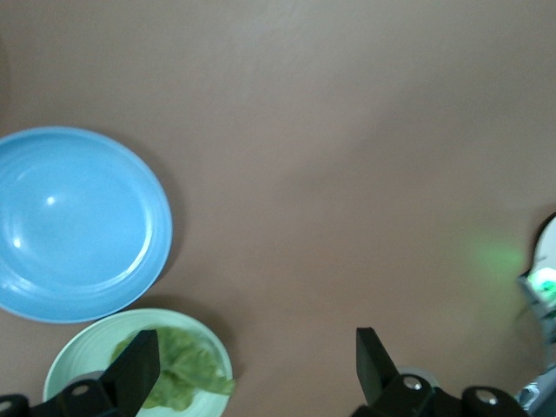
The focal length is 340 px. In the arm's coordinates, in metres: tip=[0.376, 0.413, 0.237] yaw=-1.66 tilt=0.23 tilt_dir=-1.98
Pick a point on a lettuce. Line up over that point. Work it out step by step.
Lettuce: at (182, 369)
Going straight down, the gripper lands at: (224, 224)
Gap right in the picture: about -0.056 m
Gap up in the picture: about -0.161 m
Picture right, in the arm's axes = (cos(yaw), sin(yaw)) = (cos(-1.66), sin(-1.66)) = (-0.089, -0.996)
Picture up, in the arm's axes = (-sin(yaw), cos(yaw)) = (0.996, -0.089)
Move = gap right * picture right + gap up * picture up = -0.056 * (-0.089, -0.996) + (-0.161) * (0.996, -0.089) = (-0.155, 0.070) m
New position = tip + move = (0.376, 0.413) + (-0.155, 0.070) = (0.221, 0.483) m
Length of the move = sqrt((-0.155)^2 + 0.070^2) = 0.170 m
Lined up already (within 0.02 m)? 0.170 >= 0.02, so no
